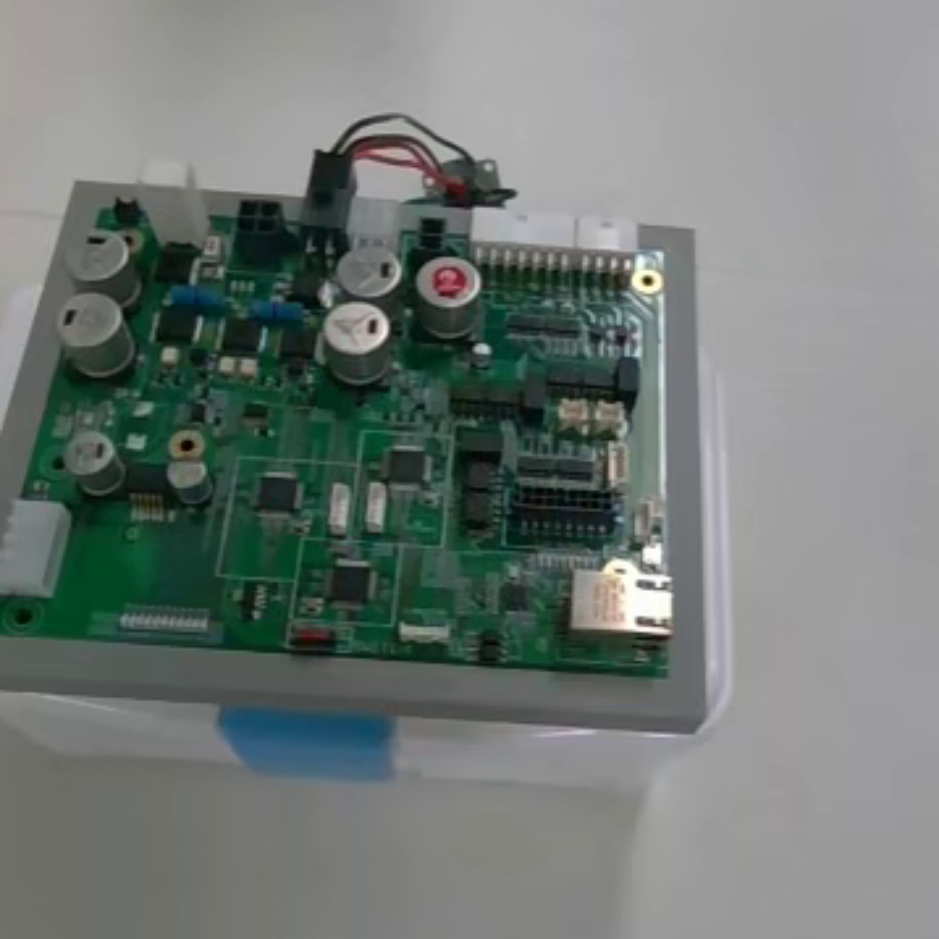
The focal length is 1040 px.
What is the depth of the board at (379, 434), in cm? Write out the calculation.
Actual size ≈ 16.9 cm
Edges: (43, 413), (661, 453)
Size in the image = √((661 − 43)² + (453 − 413)²) = 619 px
Depth = focal length × actual size / size in the image = 1040 × 16.9 / 619 = 28.4 cm
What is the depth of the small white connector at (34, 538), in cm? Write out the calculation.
Actual size ≈ 2.4 cm
Edges: (21, 594), (43, 502)
Size in the image = √((43 − 21)² + (594 − 502)²) = 95 px
Depth = focal length × actual size / size in the image = 1040 × 2.4 / 95 = 26.3 cm
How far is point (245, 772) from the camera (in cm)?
39.0
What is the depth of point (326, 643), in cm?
25.7
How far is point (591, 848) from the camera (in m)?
0.386
